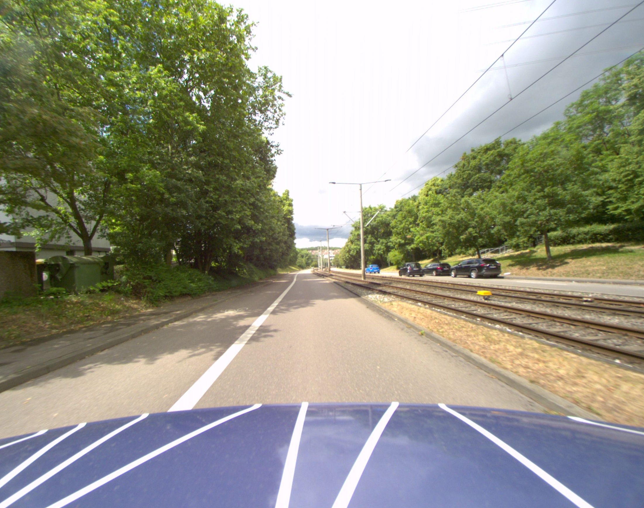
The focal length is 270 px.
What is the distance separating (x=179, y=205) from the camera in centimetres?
961

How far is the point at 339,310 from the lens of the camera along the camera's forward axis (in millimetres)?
9742

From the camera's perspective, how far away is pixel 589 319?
743 cm

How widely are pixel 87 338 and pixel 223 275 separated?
16.3 m

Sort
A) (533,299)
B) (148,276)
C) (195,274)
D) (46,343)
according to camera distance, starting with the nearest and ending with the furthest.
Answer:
(46,343)
(148,276)
(533,299)
(195,274)

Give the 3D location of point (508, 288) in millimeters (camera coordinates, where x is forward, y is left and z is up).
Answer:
(14065, -9384, -1779)

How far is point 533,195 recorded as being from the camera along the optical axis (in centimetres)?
2129

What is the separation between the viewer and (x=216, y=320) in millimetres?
8466

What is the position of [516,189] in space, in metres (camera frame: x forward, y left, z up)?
(22.39, -15.20, 4.99)

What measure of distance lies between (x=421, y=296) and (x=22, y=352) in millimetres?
13712

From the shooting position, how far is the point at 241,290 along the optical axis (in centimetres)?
1874

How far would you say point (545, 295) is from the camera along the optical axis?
36.3ft

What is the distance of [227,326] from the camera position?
7.54 meters

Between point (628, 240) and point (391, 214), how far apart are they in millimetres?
38223

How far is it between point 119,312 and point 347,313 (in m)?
7.65

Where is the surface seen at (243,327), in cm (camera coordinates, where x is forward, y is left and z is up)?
(738, 227, -212)

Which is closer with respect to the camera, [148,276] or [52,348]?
[52,348]

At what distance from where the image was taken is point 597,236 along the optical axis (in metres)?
25.2

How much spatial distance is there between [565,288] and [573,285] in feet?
6.72

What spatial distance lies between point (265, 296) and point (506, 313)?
11.4 m

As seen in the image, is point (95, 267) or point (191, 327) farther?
point (95, 267)

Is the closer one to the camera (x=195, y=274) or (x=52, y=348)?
(x=52, y=348)

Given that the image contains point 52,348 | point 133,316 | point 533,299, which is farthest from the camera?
point 533,299
